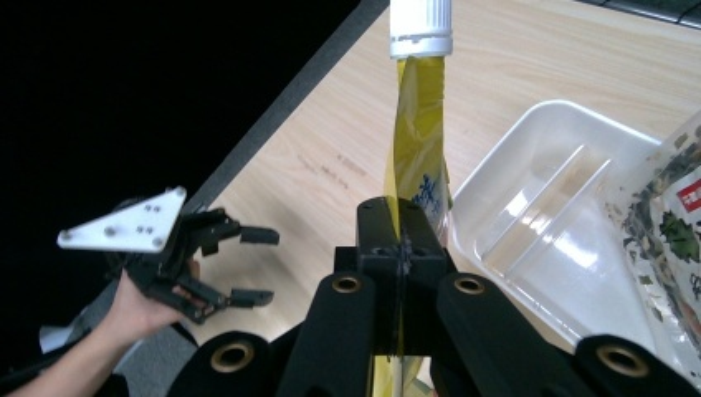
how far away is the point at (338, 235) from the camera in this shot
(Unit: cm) 41.8 cm
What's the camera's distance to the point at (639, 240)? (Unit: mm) 268 mm
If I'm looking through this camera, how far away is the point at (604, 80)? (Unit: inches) 14.5 in
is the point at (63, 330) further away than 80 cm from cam yes
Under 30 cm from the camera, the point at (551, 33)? no
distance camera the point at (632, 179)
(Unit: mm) 264 mm
